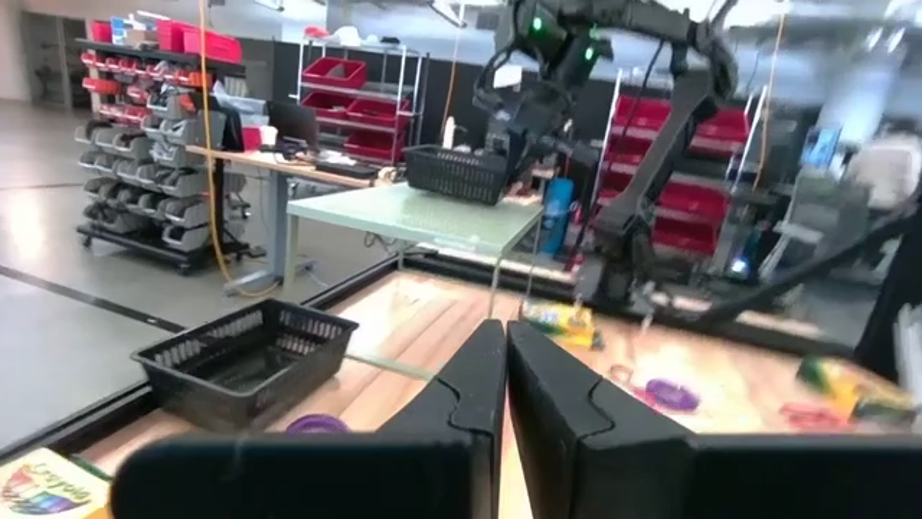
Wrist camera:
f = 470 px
With depth held fixed, what translation aligns the gripper with the box at pixel (49, 489)? Roughly is fine. 0.24 meters to the left and 0.15 meters down
From the camera, how far is the box at pixel (49, 489)? Roughly is fine. 0.26 meters
